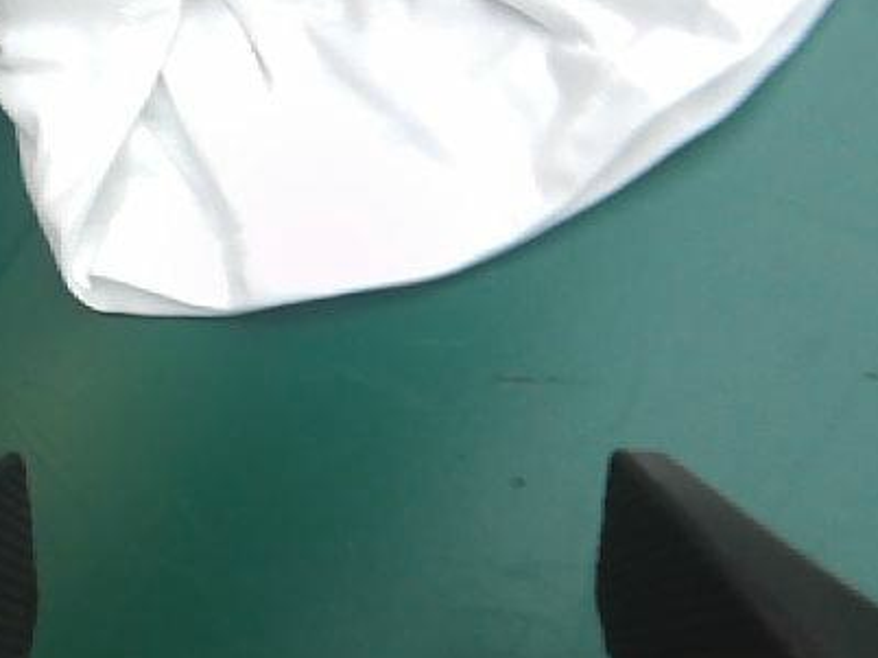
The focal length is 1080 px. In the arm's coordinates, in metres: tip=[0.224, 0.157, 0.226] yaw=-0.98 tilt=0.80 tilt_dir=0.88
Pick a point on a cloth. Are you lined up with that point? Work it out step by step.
Cloth: at (330, 33)
Spot straight below the gripper: (476, 624)
Error right in the image ≈ -0.033 m
Error up in the image ≈ 0.161 m
Image right, in the arm's axes = (cos(yaw), sin(yaw)) = (cos(-0.98), sin(-0.98)) = (0.557, -0.830)
Image up, in the arm's axes = (-sin(yaw), cos(yaw)) = (0.830, 0.557)
Move = error right * image right + error up * image up = -0.033 * (0.557, -0.830) + 0.161 * (0.830, 0.557) = (0.115, 0.117) m
Goal = tip + move = (0.224, 0.157) + (0.115, 0.117) = (0.339, 0.274) m
Length of the move = sqrt(0.115^2 + 0.117^2) = 0.164 m
Lined up (within 0.02 m)? 0.164 >= 0.02, so no
